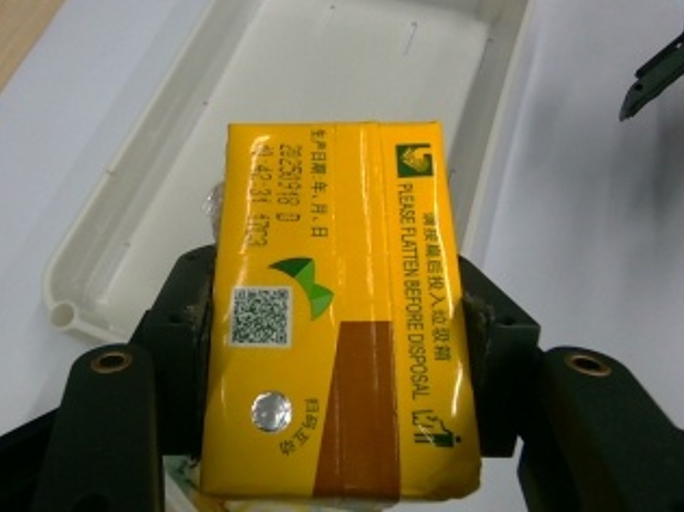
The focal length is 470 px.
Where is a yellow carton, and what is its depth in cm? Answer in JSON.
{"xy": [339, 306], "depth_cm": 8.0}
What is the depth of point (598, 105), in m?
0.31
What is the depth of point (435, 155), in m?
0.09
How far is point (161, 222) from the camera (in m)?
0.30
